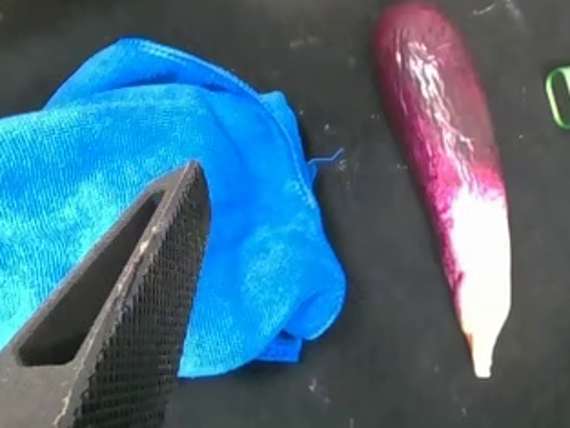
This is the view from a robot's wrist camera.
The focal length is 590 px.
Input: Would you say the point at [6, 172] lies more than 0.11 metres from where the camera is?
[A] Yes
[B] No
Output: A
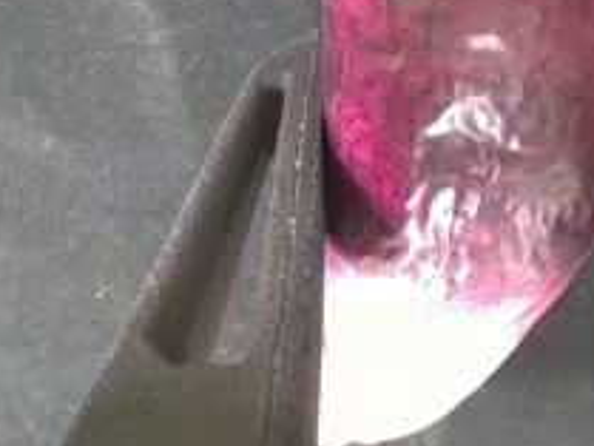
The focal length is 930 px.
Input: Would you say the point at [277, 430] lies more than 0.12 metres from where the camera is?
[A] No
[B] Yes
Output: A
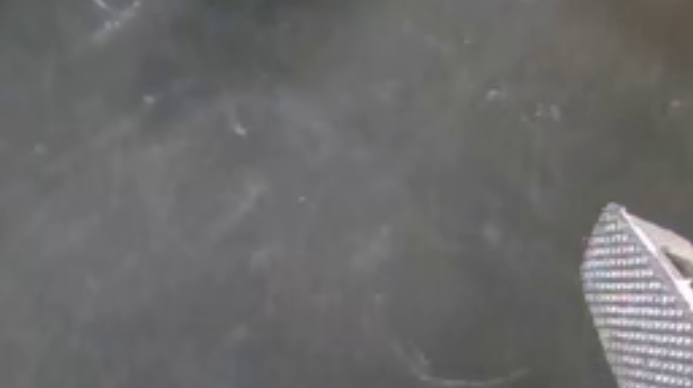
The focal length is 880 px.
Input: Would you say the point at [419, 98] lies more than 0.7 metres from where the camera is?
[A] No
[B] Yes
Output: A
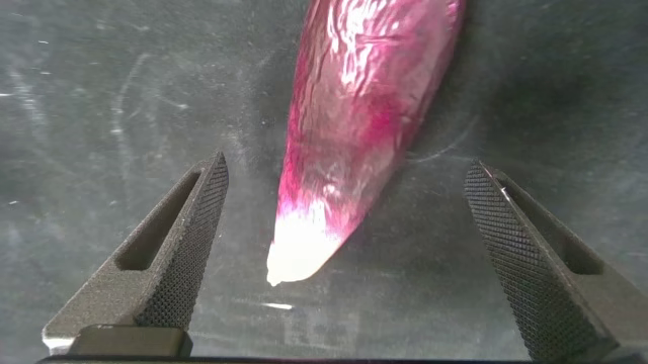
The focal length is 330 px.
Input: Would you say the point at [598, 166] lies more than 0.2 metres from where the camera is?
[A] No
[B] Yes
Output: A
